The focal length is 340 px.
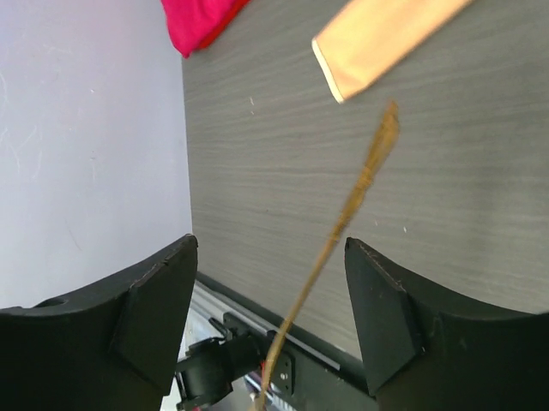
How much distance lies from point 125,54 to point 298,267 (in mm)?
560

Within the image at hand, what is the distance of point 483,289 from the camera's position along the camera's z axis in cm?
28.7

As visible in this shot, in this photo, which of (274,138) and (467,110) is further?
(274,138)

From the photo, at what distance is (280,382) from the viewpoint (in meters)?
0.531

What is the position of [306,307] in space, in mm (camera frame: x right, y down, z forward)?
(43, 144, 471)

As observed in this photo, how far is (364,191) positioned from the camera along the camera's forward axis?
0.364 m

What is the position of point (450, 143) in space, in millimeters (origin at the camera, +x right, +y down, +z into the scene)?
(154, -54, 294)

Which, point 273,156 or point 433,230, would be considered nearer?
point 433,230

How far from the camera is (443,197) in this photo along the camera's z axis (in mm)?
304

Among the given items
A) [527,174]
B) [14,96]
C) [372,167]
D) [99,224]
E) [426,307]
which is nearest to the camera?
[426,307]

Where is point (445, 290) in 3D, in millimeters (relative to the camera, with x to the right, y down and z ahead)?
(45, 23, 89)

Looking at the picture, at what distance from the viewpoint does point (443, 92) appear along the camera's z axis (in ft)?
0.963

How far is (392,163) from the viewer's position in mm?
341

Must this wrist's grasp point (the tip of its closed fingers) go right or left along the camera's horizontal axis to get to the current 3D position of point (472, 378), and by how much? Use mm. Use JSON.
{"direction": "right", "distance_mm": 37}

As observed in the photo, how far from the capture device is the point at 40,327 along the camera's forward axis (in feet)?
0.165

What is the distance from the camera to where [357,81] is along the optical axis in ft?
1.135

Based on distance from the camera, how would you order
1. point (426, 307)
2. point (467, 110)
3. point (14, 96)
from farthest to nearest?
point (14, 96) > point (467, 110) > point (426, 307)

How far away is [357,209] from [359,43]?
0.173 meters

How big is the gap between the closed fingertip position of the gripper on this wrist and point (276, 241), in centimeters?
36.0

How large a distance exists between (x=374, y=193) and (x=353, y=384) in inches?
9.74

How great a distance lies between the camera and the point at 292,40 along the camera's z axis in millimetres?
431

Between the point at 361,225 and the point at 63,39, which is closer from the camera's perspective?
the point at 361,225

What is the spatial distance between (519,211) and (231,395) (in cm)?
65.1

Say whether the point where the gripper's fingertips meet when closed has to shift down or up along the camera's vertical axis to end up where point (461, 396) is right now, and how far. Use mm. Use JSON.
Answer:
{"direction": "down", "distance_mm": 18}

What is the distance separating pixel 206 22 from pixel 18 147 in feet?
1.319

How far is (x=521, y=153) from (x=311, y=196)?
0.763 ft

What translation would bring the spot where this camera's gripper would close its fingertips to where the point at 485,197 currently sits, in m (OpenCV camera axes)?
(0.178, -0.024, 0.128)
